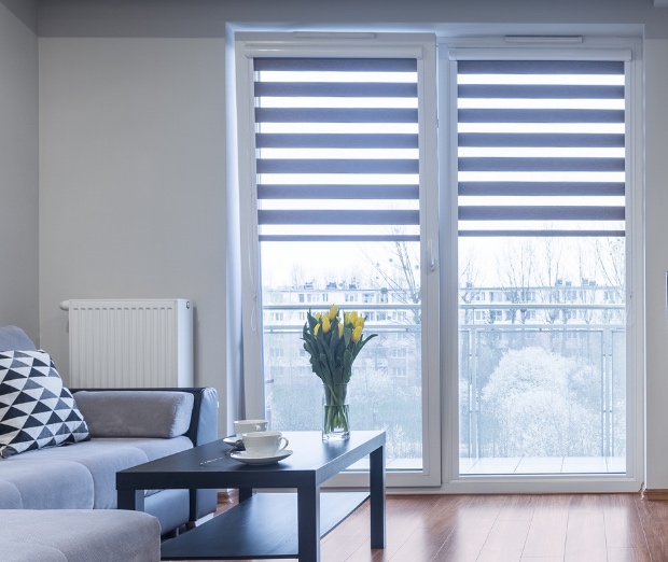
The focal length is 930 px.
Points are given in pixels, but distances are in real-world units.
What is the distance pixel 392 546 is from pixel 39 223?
245cm

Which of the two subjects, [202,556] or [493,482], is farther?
[493,482]

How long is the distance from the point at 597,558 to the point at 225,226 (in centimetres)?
237

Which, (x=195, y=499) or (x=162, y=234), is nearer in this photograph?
(x=195, y=499)

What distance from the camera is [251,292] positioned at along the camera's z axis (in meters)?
4.84

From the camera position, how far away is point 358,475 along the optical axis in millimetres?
4754

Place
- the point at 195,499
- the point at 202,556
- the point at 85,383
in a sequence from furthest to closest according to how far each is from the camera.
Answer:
1. the point at 85,383
2. the point at 195,499
3. the point at 202,556

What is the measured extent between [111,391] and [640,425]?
8.75 feet

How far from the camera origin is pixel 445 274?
15.9 feet

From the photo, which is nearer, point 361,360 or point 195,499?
point 195,499

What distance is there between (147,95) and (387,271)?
1530 millimetres

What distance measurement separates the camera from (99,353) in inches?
177

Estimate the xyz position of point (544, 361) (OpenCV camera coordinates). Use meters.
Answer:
(1.10, 0.42, 4.83)

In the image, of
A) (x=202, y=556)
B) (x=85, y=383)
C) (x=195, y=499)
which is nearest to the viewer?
(x=202, y=556)

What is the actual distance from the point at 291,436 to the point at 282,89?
83.8 inches

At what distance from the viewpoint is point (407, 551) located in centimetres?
354

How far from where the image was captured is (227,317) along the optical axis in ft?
15.4

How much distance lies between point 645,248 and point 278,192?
6.21 ft

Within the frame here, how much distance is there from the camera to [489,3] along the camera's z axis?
4742mm

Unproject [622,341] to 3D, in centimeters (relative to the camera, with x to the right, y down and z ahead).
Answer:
(149, 32, 482)

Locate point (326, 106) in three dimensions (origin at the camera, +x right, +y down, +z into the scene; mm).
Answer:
(-37, -914, 4848)

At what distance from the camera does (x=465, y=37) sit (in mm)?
4887

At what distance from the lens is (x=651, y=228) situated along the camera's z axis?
15.4ft
